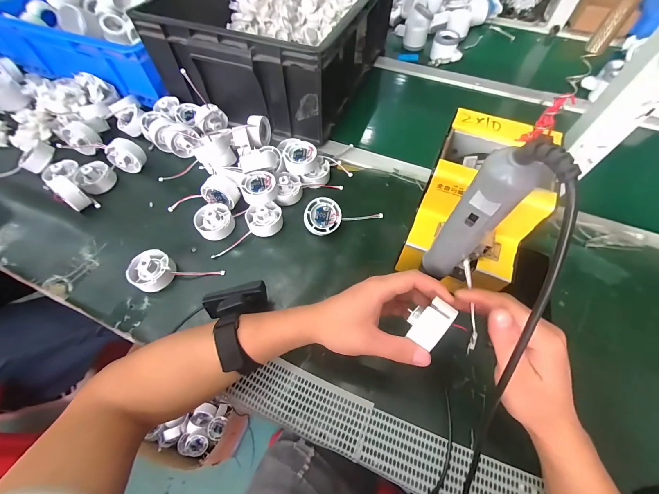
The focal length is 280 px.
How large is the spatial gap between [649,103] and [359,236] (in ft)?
1.121

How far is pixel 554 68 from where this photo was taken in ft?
2.655

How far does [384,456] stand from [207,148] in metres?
0.492

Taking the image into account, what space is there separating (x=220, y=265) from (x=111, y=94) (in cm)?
49.0

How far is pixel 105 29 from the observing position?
2.040ft

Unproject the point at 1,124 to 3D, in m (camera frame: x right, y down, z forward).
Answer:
(-0.689, -0.257, 0.596)

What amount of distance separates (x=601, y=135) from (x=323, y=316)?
15.08 inches

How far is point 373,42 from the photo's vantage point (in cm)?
65.5

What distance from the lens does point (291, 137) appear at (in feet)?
1.756

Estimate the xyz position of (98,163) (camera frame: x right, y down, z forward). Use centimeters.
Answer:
(-40.0, -14.5, 49.0)

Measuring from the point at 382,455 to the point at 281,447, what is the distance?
251 mm

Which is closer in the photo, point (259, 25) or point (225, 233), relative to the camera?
point (225, 233)

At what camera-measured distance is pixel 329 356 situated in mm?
339

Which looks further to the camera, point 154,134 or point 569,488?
point 154,134

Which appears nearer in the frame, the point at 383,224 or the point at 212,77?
the point at 383,224

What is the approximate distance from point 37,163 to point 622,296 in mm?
942

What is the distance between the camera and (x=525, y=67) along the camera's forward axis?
829mm

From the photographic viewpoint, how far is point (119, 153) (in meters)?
0.493

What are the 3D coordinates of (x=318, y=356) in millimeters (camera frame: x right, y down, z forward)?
(-13, 131, 339)

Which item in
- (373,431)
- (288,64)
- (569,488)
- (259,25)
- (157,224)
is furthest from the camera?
(259,25)

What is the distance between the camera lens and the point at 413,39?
0.716 metres

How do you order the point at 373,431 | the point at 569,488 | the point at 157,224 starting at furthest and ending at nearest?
the point at 157,224
the point at 373,431
the point at 569,488

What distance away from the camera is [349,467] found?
44.9 centimetres
